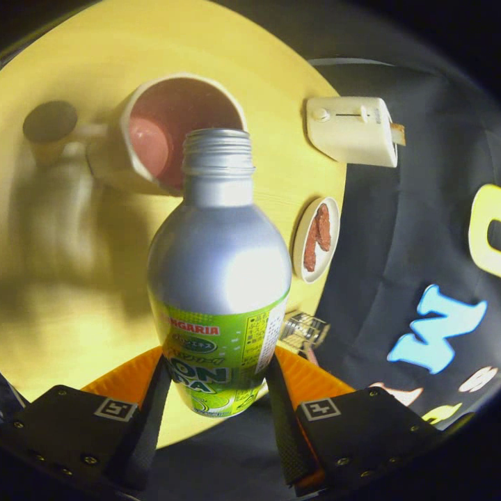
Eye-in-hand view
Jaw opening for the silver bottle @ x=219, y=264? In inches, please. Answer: About 2.2 inches
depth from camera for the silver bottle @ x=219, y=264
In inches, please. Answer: About 2.9 inches
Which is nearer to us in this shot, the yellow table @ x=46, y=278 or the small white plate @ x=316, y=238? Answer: The yellow table
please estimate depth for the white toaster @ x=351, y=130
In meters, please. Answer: About 0.284 meters
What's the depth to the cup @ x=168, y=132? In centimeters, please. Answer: About 20.2 centimeters
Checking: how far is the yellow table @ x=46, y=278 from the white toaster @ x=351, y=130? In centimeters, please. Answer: About 50.1 centimeters
